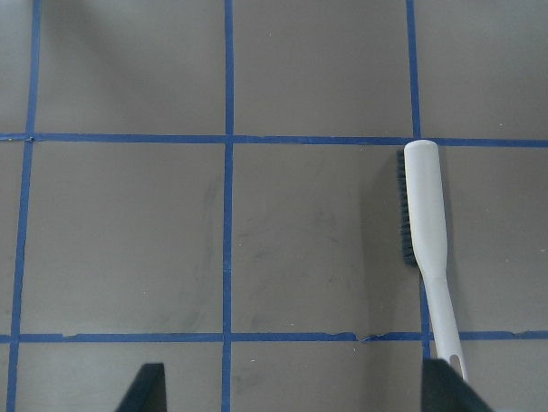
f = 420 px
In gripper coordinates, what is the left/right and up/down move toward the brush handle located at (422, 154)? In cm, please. 17.1 cm to the right, 10.0 cm up
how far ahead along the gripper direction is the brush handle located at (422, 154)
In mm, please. approx. 323 mm
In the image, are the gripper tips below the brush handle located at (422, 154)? yes
